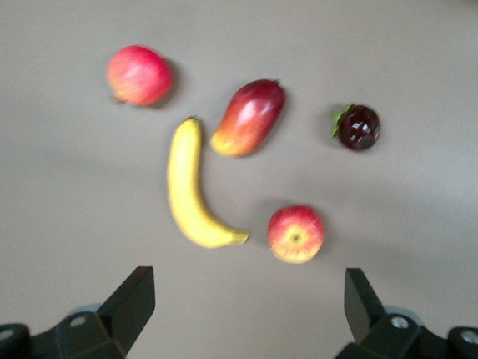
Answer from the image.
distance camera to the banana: 17.6 in
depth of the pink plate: pink plate not visible
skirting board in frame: N
